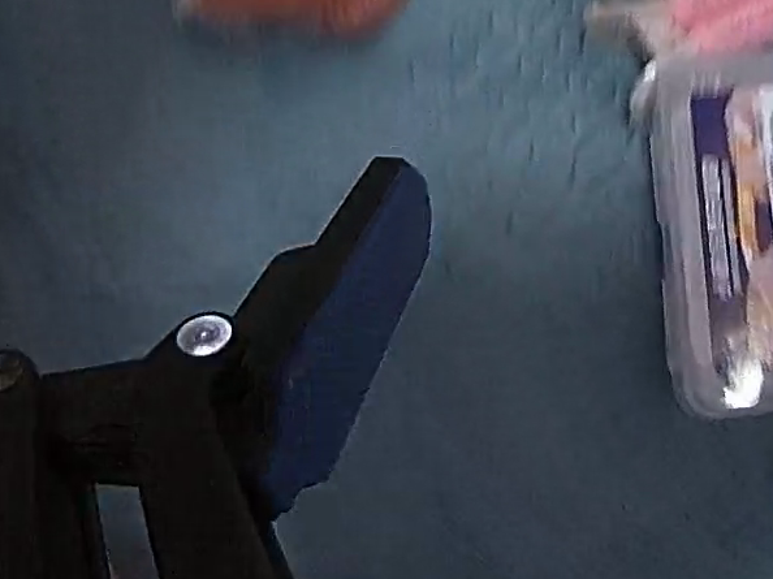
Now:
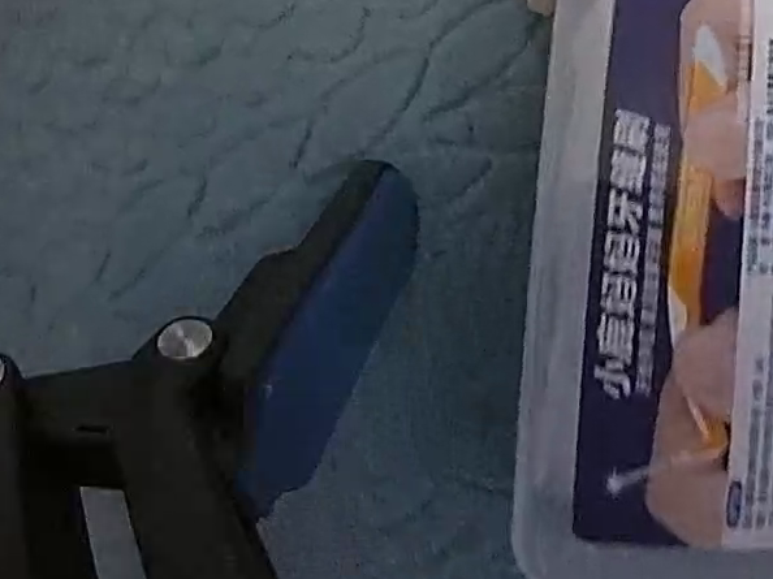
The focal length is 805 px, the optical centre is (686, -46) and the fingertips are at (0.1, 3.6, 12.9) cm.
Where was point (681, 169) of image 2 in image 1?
[737, 184]
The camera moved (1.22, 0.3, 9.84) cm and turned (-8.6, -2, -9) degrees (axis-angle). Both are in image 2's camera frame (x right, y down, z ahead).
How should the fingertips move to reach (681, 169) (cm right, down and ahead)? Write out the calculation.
Match in image 1: (737, 184)
Lens distortion: small
Corrected for the turn = (737, 184) rotated by (8.6, 2, 9) degrees = (737, 66)
Parallax in y = 66 - 169 = -103 px
Pixels from centre = 66 - (-46) = 112 px
Depth = (focal length * move down - pixels from centre * move ahead) / parallax = (805 * 0.3 - 112 * 9.84) / (-103) = (241.5 - 1102.08) / (-103) = -860.58 / (-103) = 8.4 cm
Right of the camera = (x - centre x) * depth / focal length = (681 - 686) * 8.4 / 805 = -0.1 cm
Down from the camera = (y - centre y) * depth / focal length = (169 - (-46)) * 8.4 / 805 = 2.2 cm
Offset = (right, down, depth) - fingertips = (-0.1, 2.2, 8.4) - (0.1, 3.6, 12.9) = (-0.2, -1.4, -4.5) cm
Is that point where the fingertips would close? no
